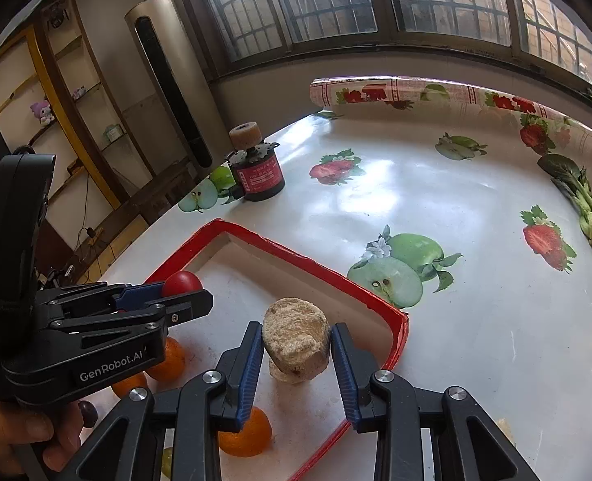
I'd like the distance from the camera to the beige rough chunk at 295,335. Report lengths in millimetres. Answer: I'd say 106 millimetres.
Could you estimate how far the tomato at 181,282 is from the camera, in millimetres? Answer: Estimated at 163 millimetres.
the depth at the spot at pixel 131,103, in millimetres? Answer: Estimated at 1397 millimetres.
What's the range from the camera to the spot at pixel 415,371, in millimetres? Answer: The camera is 127 millimetres from the spot at pixel 415,371.
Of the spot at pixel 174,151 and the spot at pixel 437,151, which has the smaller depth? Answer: The spot at pixel 437,151 sits closer.
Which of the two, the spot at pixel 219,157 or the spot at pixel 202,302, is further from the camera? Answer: The spot at pixel 219,157 lies farther out.
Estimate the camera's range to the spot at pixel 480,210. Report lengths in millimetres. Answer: Its depth is about 203 millimetres.
